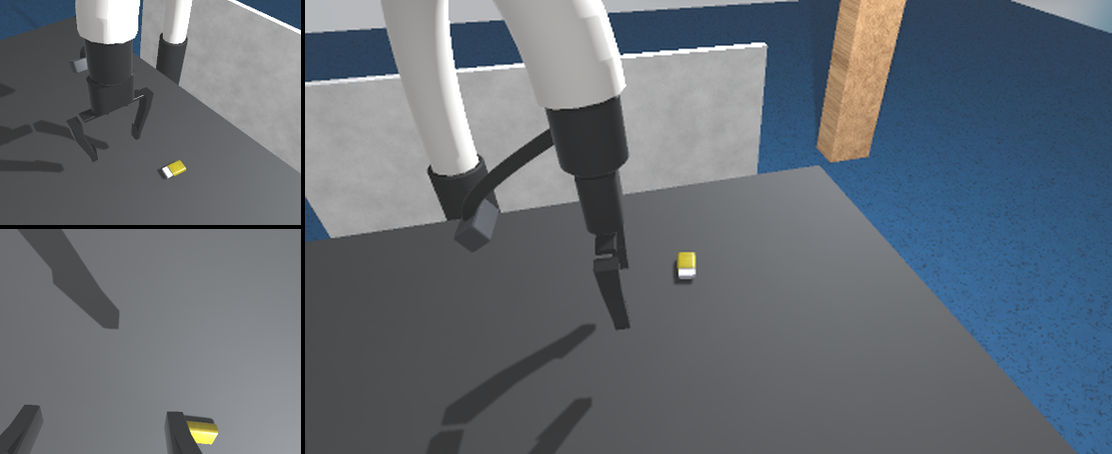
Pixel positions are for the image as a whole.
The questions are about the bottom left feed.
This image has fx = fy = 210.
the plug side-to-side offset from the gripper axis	9.0 centimeters to the right
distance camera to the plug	21.4 centimeters
